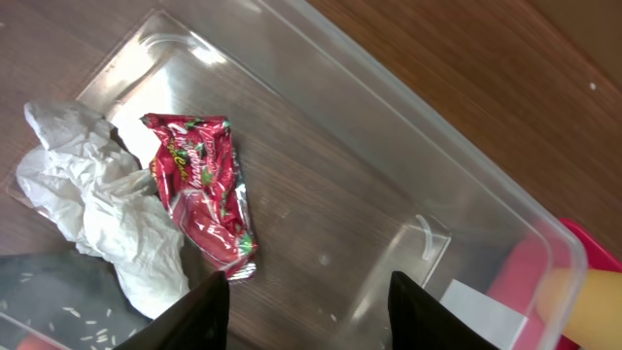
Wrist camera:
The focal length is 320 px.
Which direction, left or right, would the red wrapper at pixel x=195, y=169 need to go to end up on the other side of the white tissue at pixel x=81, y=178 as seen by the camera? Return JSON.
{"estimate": "left"}

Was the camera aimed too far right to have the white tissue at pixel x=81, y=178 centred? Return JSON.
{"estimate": "yes"}

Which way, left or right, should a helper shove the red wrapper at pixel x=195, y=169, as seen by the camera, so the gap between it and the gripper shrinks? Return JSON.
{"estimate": "right"}

